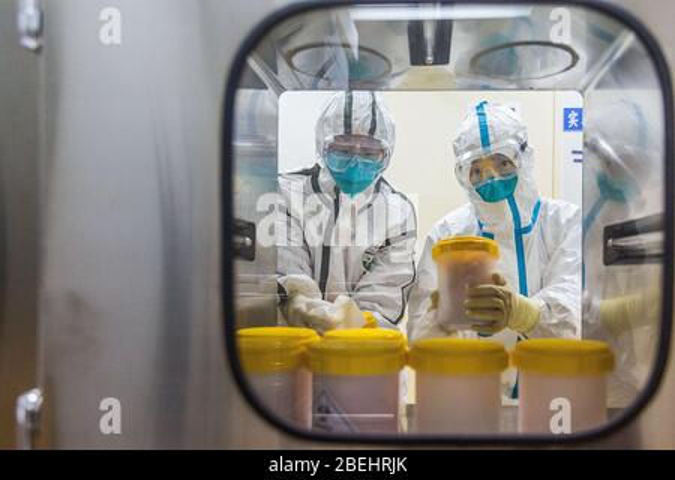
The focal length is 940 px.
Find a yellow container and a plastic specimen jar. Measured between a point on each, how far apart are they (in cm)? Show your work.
Yellow container: at (357, 380), depth ~ 137.1 cm
Plastic specimen jar: at (561, 384), depth ~ 136.1 cm
Gap in the image plane ~ 29.5 cm
Depth gap = 137.1 - 136.1 = 1.0 cm
Distance = sqrt(gap in the image plane**2 + depth gap**2) = sqrt(29.5**2 + 1.0**2) = 29.5 cm
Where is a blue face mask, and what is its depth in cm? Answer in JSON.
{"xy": [353, 171], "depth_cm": 218.5}
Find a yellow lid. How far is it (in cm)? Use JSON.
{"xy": [563, 357], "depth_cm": 136.6}
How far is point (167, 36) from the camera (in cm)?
128.4
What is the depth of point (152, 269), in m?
1.285
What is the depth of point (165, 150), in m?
1.283
